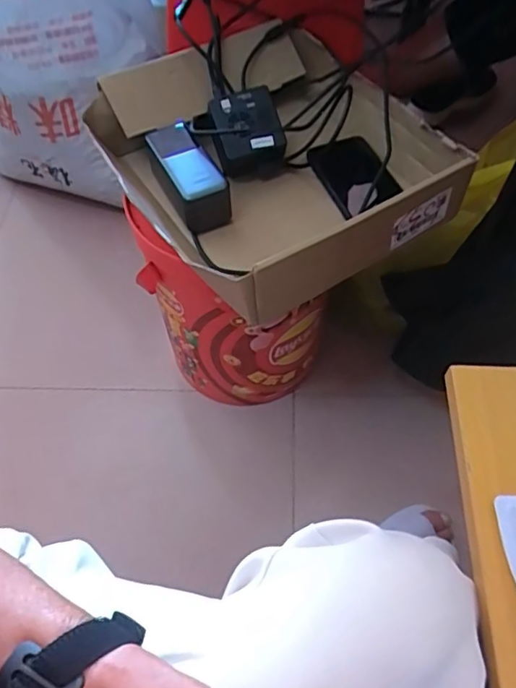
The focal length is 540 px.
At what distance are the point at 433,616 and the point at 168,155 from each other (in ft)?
1.712

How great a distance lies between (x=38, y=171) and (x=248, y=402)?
603 mm

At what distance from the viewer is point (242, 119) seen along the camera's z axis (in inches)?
24.76

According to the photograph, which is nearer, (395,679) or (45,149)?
(395,679)

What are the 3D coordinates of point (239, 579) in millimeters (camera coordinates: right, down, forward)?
(-11, 136, 315)

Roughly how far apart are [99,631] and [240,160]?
1.725 ft

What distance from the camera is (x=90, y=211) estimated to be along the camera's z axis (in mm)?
1121

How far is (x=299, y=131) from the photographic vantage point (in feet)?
2.123

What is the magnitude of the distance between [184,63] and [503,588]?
2.154 feet

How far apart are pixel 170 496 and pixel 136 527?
2.98 inches

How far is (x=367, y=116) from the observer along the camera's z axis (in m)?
0.665

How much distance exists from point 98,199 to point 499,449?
3.102ft

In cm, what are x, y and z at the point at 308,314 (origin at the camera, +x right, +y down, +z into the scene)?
(6.9, -4.1, 73.9)

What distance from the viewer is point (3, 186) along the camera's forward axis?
1.180m

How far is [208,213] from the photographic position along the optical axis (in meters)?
0.595

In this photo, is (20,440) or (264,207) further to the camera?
(20,440)

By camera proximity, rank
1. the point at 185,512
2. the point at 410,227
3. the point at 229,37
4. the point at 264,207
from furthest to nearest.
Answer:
1. the point at 185,512
2. the point at 229,37
3. the point at 264,207
4. the point at 410,227

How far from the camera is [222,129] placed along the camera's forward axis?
0.625 m

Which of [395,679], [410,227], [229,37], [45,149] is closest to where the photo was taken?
[395,679]

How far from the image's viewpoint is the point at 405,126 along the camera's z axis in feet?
2.163

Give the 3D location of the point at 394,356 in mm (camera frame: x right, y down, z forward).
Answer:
(203, 19, 807)

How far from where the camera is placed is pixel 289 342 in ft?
2.492

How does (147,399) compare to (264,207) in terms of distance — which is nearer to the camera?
(264,207)
